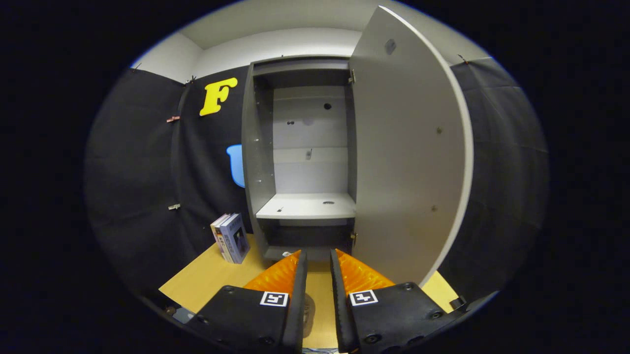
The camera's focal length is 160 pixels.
Relative to the camera, the shelf at pixel [307, 205] sits at a depth of 56.5 cm.
The distance from the camera to point [230, 219] is 57.2 cm.
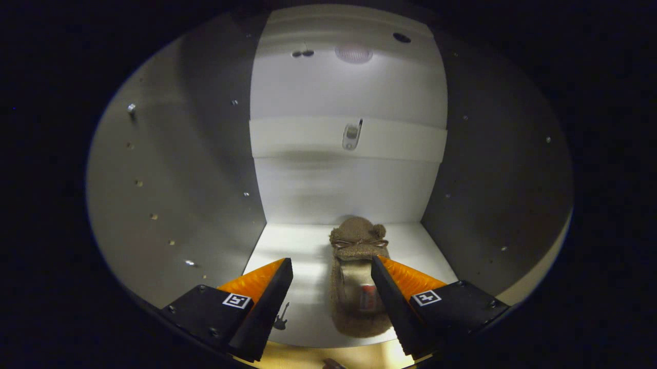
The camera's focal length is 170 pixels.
Relative to the camera, the small metal fitting at pixel [351, 137] sits at a depth of 24.8 cm.
The distance from the camera to the white shoe cabinet at pixel [349, 189] is 29.9 cm.
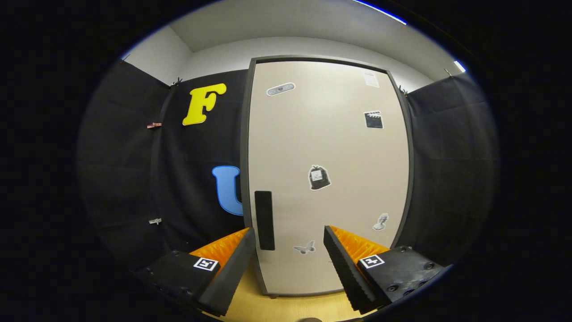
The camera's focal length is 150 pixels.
Relative to the camera, the shoe cabinet at pixel [325, 148] sits at a depth of 24.1 cm.
The distance from the camera to the black vertical handle at pixel [264, 220] is 24.7 cm.
